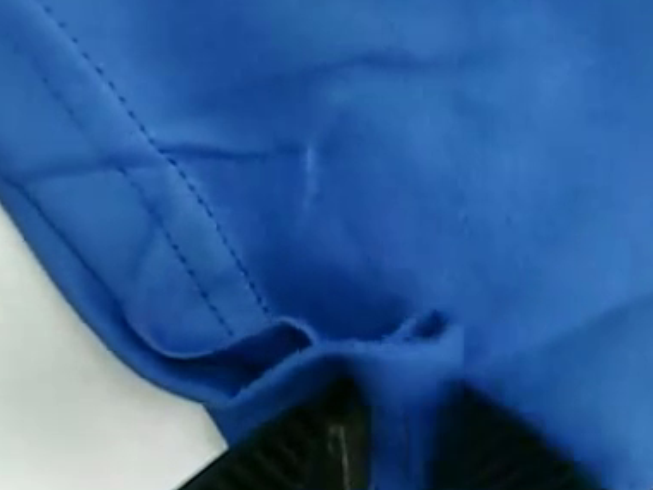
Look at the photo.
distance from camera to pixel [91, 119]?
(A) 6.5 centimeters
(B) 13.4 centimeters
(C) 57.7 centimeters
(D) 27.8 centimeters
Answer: B
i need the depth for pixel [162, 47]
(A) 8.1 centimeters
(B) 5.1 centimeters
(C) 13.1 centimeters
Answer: C
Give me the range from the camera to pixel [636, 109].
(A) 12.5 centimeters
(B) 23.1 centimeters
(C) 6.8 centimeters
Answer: A
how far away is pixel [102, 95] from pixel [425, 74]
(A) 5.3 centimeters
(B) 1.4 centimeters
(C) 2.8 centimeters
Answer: A
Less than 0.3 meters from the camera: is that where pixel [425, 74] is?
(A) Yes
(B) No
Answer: A
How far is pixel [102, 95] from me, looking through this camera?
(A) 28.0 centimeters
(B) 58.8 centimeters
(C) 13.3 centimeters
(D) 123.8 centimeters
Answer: C
